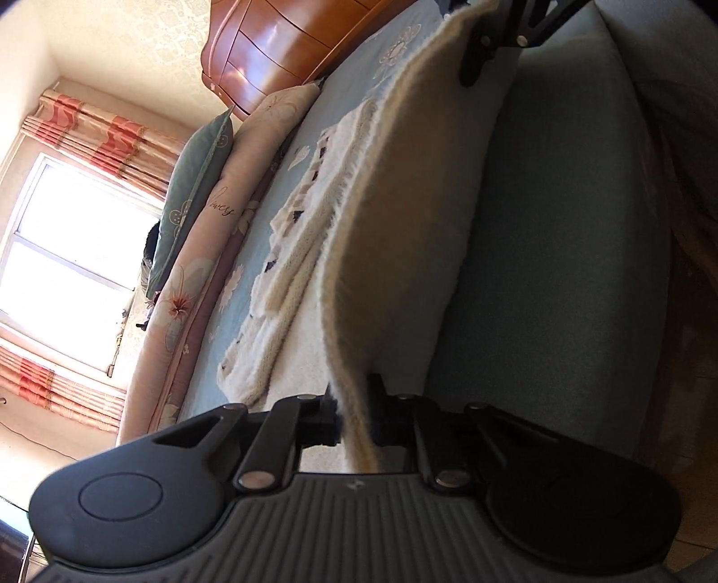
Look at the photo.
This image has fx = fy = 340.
Query: From where the camera is, is the spot at pixel x=536, y=398 the more distant one compared to the spot at pixel x=343, y=143? (Y/N)
Result: N
Query: Let me know the depth of the spot at pixel x=256, y=206.
Result: ~1057 mm
Query: The spot at pixel x=306, y=412: less than 200 mm from camera? (Y/N)
Result: Y
Query: Estimate the camera's range to the spot at pixel x=189, y=85.
Result: ~1631 mm
